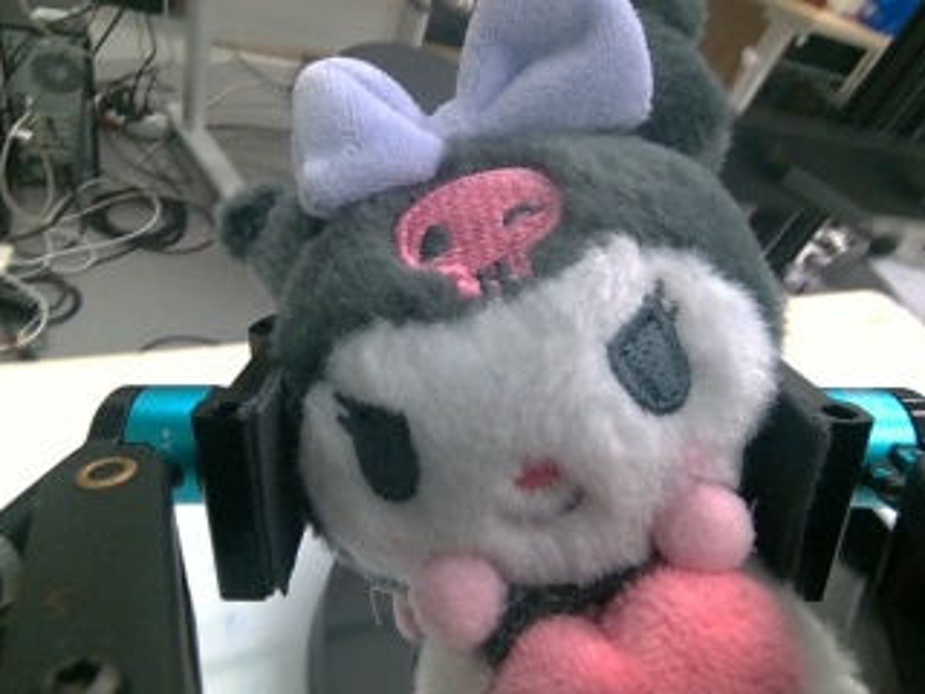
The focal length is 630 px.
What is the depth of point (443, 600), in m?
0.070
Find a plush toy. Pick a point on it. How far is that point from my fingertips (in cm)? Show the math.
Where the fingertips would meet: at (499, 388), depth ≈ 11.4 cm
Plush toy: at (501, 253), depth ≈ 7.1 cm
Ahead = object depth − fingertip depth = 7.1 − 11.4 = -4.3 cm
Right of the fingertips ≈ -0.3 cm
Down from the fingertips ≈ -1.8 cm
Distance = √(ahead² + right² + down²) = √((-4.3)² + (-0.3)² + (-1.8)²) = 4.7 cm
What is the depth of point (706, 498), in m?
0.067
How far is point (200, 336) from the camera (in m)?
1.185
